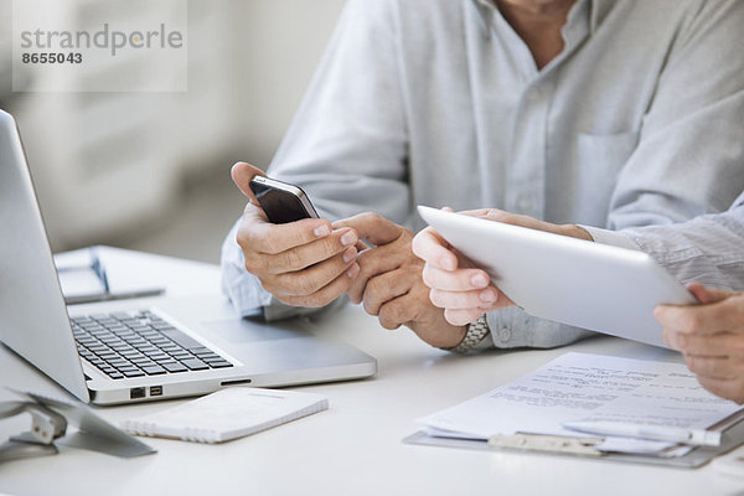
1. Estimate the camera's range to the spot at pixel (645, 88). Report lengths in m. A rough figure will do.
It's 1.66 m away.
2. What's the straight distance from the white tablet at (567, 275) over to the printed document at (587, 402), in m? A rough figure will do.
Somewhere around 0.11 m.
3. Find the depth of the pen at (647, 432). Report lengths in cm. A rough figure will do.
Roughly 107 cm from the viewpoint.
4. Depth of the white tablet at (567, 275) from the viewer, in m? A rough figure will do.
Close to 1.13 m.
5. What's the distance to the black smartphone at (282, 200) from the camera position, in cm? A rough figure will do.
That's 133 cm.
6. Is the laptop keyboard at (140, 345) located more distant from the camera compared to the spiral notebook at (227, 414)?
Yes
